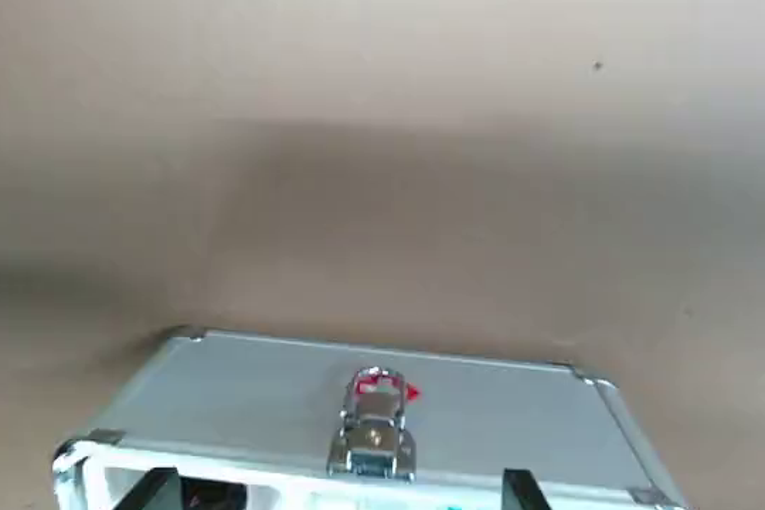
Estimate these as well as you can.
Prompt: How far does the TCP still need to travel forward to reach the level of the small latch? Answer in inches. Reply in plain English.
Response: I'd say 2.2 inches.

Prompt: Quick one: lateral offset from the jaws to the small latch? Answer in inches. Reply in plain English.
Response: Maybe 0.3 inches right.

